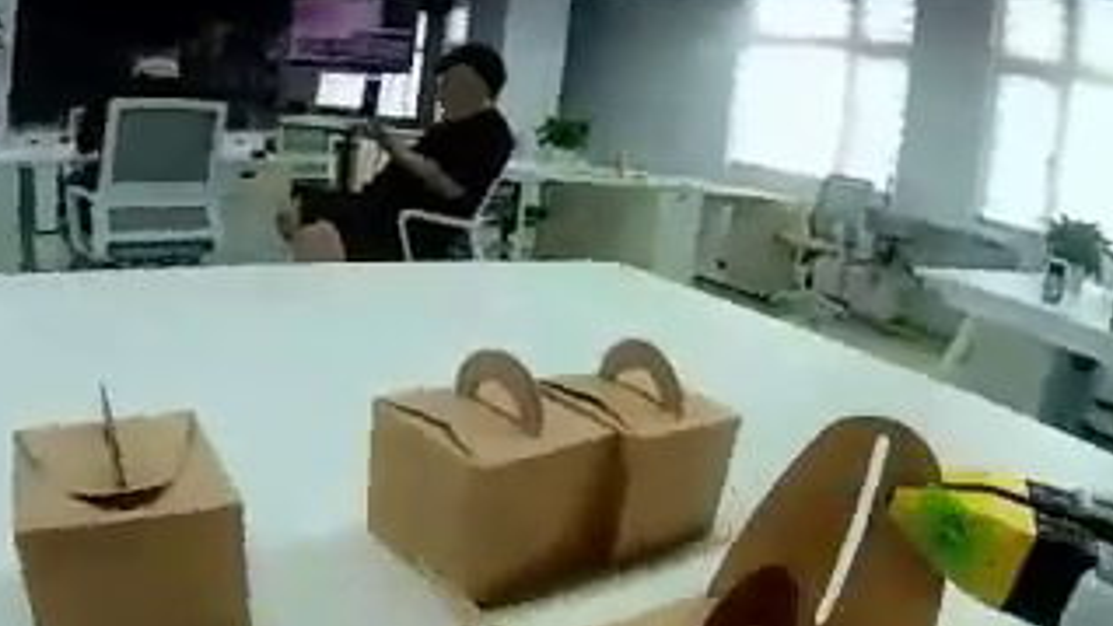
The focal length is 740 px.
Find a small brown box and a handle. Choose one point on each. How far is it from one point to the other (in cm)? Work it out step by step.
Small brown box: pixel (677, 435), depth: about 40.5 cm
Handle: pixel (481, 368), depth: about 40.6 cm
Offset in the image plane: about 11.8 cm
Depth offset = 40.6 - 40.5 = 0.1 cm
Distance = sqrt(offset in the image plane^2 + depth offset^2) = sqrt(11.8^2 + 0.1^2) = 11.8 cm
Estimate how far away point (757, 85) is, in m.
5.040
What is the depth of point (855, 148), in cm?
448.7
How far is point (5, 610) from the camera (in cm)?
29.0
